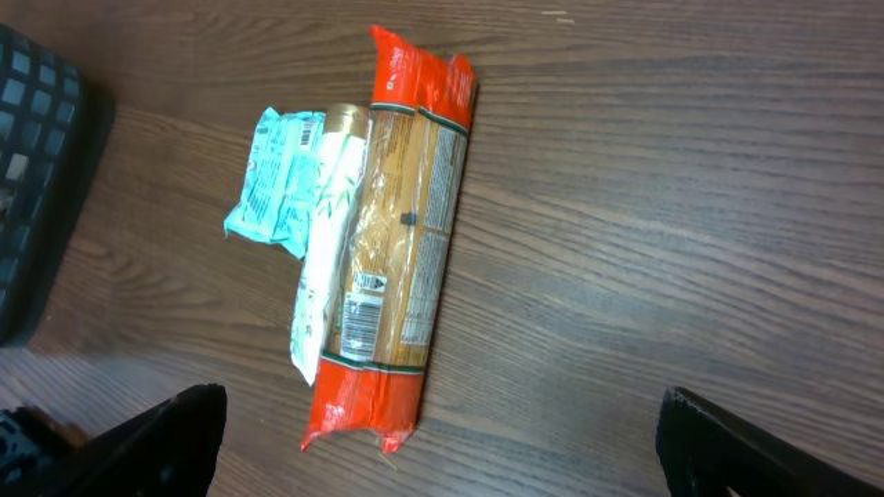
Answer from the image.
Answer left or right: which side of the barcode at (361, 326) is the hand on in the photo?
right
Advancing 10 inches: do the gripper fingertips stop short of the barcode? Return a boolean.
false
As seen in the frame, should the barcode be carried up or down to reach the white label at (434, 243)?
up
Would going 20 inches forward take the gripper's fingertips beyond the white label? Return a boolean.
true
